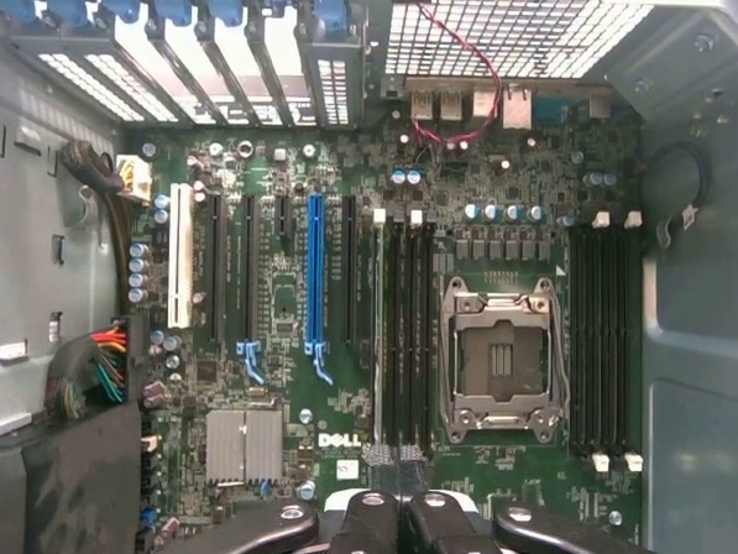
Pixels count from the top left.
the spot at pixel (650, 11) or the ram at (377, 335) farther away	ram at (377, 335)
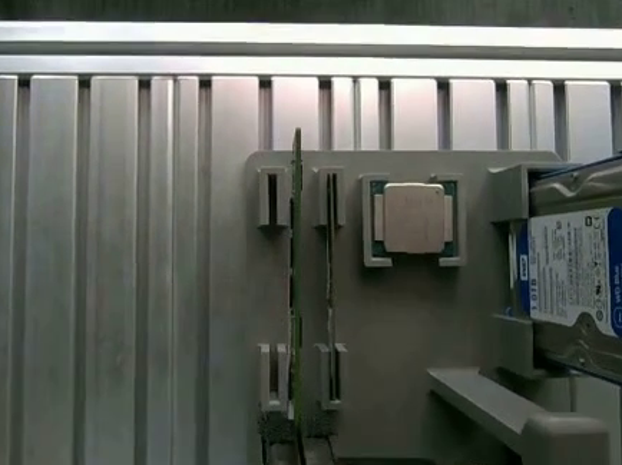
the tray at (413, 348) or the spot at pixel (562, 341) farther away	tray at (413, 348)
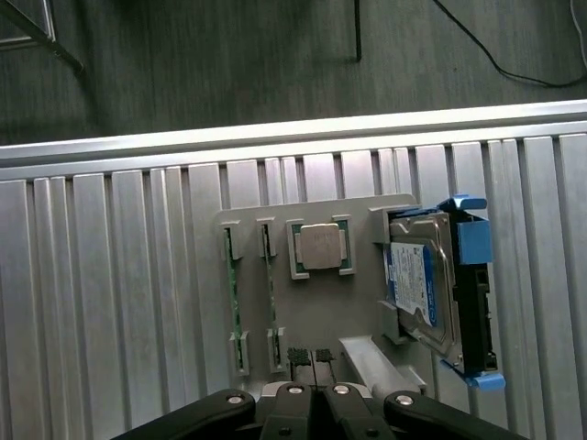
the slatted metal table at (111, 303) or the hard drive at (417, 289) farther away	slatted metal table
